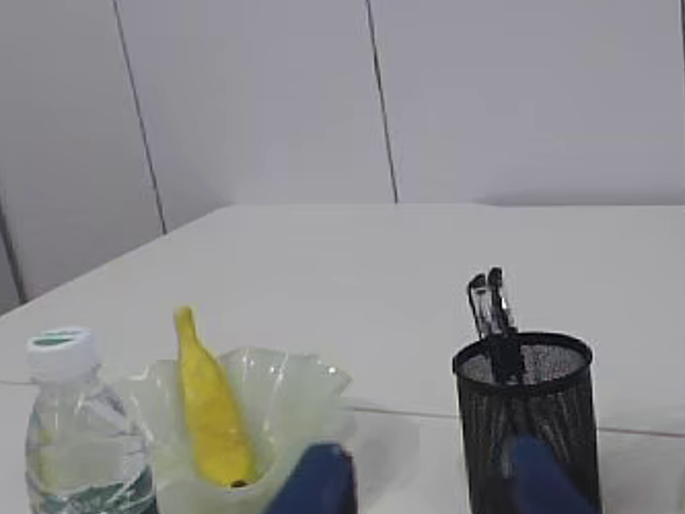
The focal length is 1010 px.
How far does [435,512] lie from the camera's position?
2.087 ft

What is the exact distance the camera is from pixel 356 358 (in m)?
0.906

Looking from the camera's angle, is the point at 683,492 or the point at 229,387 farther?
the point at 229,387

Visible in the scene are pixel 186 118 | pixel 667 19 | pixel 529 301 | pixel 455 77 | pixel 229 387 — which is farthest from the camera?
pixel 186 118

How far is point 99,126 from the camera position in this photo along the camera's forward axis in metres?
1.661

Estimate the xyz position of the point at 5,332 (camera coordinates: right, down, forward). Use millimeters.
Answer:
(-361, 81, 1125)

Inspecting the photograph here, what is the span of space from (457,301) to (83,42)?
886mm

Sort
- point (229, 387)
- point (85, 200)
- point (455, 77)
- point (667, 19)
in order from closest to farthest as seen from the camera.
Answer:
point (229, 387) < point (667, 19) < point (455, 77) < point (85, 200)

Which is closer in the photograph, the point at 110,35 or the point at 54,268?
the point at 110,35

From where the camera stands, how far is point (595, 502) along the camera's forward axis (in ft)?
1.945

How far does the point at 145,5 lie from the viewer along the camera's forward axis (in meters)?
1.543

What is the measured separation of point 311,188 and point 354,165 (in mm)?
85

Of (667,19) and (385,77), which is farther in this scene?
(385,77)

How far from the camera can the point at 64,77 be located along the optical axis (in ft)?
5.436

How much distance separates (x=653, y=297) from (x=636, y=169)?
35.3cm

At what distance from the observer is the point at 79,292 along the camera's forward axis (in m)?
1.230

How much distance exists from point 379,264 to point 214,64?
1.677 ft

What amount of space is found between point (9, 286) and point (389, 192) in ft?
2.574

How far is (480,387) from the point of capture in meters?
0.564

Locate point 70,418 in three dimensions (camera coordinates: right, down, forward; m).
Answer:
(-0.133, 0.080, 0.513)

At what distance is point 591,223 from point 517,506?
1.142 meters

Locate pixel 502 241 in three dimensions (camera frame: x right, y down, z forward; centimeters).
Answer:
(19.0, -1.8, 118.3)

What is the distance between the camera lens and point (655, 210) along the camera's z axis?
3.948ft
